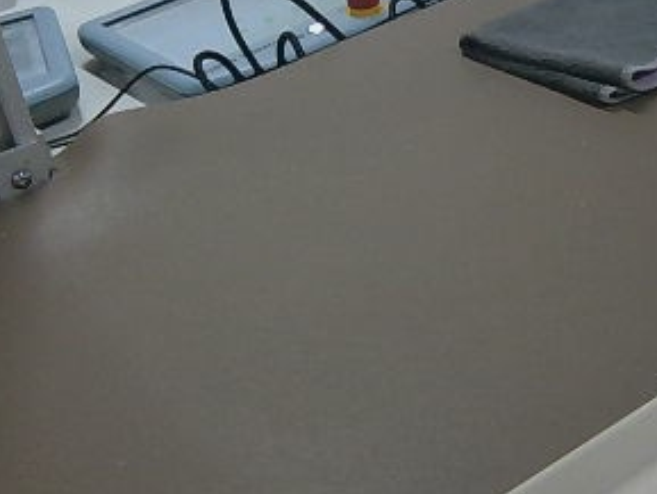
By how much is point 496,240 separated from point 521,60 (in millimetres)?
162

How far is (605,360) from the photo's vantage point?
361 millimetres

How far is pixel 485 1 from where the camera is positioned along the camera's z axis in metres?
0.66

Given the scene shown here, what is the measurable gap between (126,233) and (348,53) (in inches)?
7.85

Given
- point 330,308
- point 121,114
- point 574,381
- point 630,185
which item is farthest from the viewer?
point 121,114

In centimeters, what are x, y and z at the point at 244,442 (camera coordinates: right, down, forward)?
(-2.7, 6.5, 36.0)

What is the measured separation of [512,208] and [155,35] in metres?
0.53

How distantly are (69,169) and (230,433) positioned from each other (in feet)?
0.75

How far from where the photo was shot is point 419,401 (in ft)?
1.18

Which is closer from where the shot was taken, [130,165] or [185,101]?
[130,165]

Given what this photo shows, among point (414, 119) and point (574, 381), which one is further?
point (414, 119)

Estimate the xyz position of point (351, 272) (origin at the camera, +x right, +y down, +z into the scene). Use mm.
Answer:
(9, 10, 431)

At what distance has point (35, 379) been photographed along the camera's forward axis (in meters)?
0.41

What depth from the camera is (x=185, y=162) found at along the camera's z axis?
534mm

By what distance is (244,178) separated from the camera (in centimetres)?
51.2

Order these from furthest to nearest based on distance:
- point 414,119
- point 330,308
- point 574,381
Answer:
point 414,119 > point 330,308 > point 574,381

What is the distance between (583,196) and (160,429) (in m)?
0.20

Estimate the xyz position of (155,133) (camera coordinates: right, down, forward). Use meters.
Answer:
(-0.091, -0.060, 0.565)

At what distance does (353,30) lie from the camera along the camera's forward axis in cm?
83.2

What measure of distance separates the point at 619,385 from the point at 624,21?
285mm

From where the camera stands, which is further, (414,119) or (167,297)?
(414,119)

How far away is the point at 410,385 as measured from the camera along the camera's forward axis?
0.37 metres

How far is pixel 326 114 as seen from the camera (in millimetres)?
554
